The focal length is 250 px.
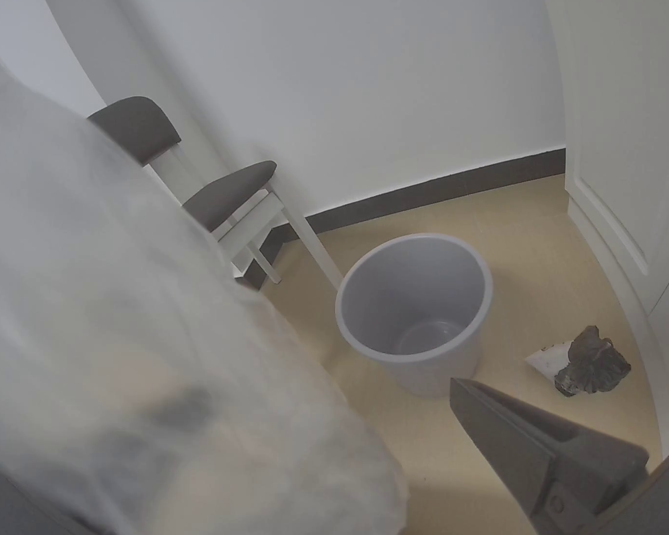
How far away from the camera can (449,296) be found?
1.513 ft

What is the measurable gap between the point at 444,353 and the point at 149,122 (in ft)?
2.753

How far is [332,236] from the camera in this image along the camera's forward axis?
0.999 metres

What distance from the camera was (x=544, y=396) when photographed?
331 millimetres

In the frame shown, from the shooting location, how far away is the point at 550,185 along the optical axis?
0.629 metres

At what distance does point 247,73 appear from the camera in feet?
2.078

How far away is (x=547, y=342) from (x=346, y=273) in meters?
0.579

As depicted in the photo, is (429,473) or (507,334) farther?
(507,334)

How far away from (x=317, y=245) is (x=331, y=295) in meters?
0.248

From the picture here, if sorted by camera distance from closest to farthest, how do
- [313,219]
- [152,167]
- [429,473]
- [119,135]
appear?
[429,473]
[119,135]
[152,167]
[313,219]

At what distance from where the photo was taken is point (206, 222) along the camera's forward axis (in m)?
0.362

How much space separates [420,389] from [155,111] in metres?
0.913

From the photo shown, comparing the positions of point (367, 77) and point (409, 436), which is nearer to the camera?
point (409, 436)

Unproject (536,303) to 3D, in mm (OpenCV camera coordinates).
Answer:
(432, 79, 449)

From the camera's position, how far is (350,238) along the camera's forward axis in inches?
37.00

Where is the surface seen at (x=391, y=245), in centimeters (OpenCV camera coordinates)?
(10.0, -3.8, 43.3)

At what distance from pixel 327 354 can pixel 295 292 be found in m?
0.302

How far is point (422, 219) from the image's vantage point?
2.673 ft

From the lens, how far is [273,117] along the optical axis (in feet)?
2.407

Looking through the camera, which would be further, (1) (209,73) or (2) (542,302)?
(1) (209,73)

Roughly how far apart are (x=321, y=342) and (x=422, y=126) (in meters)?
0.690

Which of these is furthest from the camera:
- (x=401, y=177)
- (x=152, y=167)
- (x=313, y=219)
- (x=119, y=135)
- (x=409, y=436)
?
(x=313, y=219)

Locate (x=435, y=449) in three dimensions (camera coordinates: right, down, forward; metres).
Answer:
(0.177, 0.321, 0.368)
